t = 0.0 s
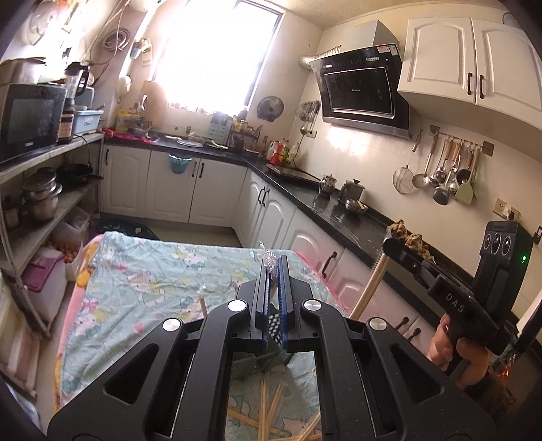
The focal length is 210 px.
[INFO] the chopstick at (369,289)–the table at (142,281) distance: 0.5m
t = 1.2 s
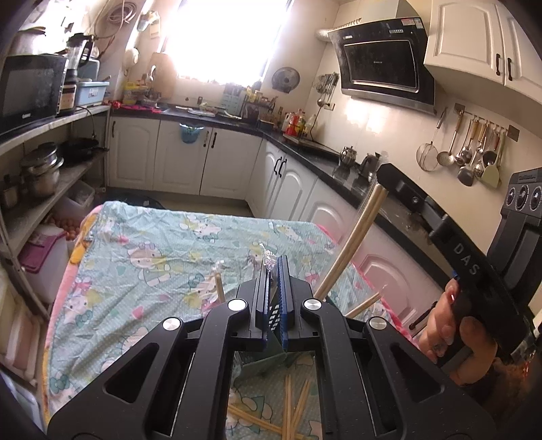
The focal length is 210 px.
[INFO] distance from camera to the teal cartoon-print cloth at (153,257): 0.4m
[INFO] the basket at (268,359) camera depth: 0.2m
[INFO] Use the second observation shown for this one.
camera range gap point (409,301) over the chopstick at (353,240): 0.3m
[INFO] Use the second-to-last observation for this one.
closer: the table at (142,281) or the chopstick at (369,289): the chopstick
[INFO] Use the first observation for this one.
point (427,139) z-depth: 0.9m
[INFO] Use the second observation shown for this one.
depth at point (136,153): 1.3m
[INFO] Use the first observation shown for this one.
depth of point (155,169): 1.4m
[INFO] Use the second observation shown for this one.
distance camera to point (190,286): 0.4m
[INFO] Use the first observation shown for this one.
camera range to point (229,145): 2.0m
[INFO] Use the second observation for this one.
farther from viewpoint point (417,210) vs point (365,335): point (417,210)
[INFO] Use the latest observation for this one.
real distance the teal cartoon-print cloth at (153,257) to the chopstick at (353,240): 0.4m
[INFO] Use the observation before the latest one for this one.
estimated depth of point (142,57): 1.3m
